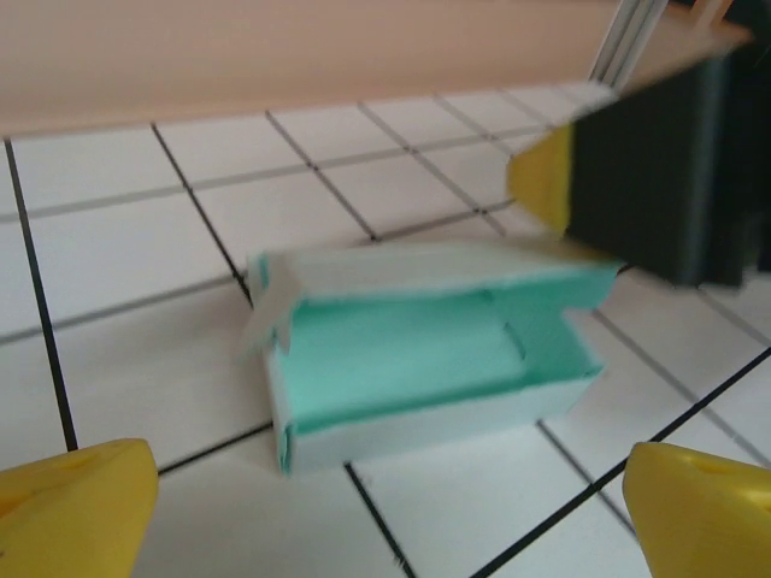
The sideways correction needed to align the end effector with the pale teal paper box at 398,346 is 0.006 m to the right.
In camera coordinates, the pale teal paper box at 398,346 has a depth of 0.269 m.
